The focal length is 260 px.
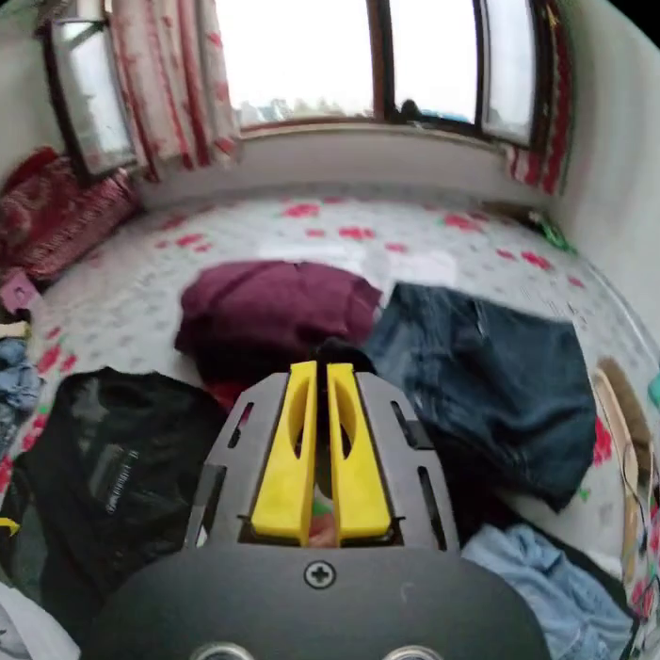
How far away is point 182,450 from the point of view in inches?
13.53

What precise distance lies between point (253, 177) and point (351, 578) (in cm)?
163.5

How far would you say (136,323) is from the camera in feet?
1.99

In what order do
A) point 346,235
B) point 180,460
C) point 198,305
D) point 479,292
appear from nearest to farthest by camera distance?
point 180,460
point 198,305
point 479,292
point 346,235

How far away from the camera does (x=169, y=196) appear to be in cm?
138.6

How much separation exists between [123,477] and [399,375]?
1.527 feet

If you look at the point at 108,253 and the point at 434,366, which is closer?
the point at 434,366

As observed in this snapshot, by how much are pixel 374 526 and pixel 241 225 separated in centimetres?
117.8

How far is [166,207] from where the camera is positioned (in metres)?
1.43

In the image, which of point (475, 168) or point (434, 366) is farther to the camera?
point (475, 168)

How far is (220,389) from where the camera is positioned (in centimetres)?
45.1

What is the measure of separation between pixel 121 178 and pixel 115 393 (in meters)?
1.62

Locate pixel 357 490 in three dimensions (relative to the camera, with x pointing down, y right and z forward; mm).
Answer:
(41, 8, 60)

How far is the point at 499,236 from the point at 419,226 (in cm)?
39.1

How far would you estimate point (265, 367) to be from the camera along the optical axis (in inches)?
17.73

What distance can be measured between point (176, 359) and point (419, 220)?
1.05 meters

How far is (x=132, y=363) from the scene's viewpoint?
498 mm

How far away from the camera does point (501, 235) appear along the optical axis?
104.7 cm

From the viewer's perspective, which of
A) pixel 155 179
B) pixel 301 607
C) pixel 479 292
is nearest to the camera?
pixel 301 607

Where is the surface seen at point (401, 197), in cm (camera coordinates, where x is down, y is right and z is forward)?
(-70.2, 38.1, 130.1)

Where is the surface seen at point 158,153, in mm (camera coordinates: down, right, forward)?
(-1062, -941, 1156)

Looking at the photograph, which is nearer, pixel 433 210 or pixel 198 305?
pixel 198 305

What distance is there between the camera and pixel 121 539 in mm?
229
